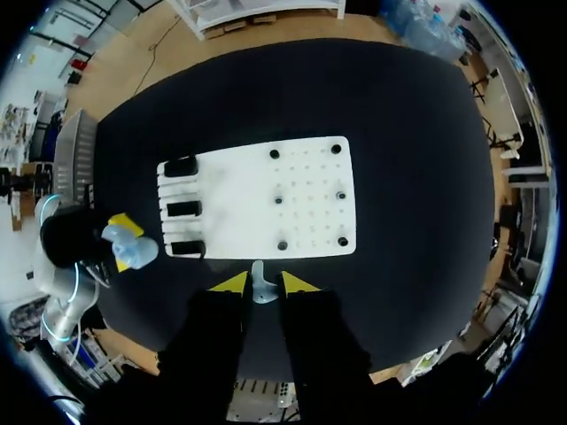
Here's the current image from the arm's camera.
How far does the camera sit from the case at (135, 251)? Tell me briefly.
Around 5.2 in.
What is the distance between the camera and point (143, 206)? Answer in a sentence.
The camera is 11.3 in from point (143, 206).
distance camera point (253, 135)
Tell me briefly.
Approximately 9.8 in.
Work out whether point (138, 77) or point (198, 126) is the more distant one. Answer in a sentence.
The more distant is point (138, 77).
Measure the case at (135, 251) to point (198, 126), straight line. Tell me briefly.
About 8.2 in.
Quick one: depth of point (235, 154)? Answer in a sentence.
It's about 9.7 in away.
How far apart are point (253, 135) and point (353, 210) in real space, point to point? Tell me briefly.
About 6.6 in.
Estimate the camera's range to point (353, 210). Answer in a sentence.
I'd say 9.0 in.
